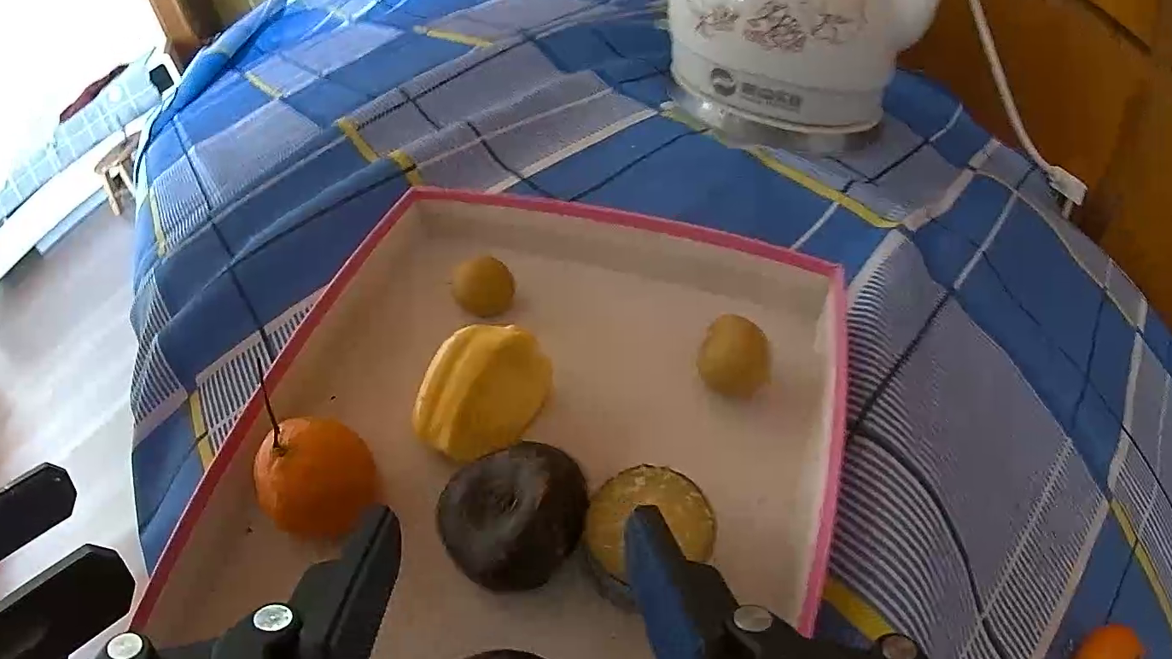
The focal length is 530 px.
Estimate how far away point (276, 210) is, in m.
0.289
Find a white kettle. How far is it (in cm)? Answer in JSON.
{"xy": [769, 0], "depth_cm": 19.1}
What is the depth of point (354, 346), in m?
0.211
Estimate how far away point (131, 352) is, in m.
1.078
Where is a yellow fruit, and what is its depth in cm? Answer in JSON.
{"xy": [484, 391], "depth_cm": 16.5}
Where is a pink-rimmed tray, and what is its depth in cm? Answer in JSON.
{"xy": [830, 376], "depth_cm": 14.7}
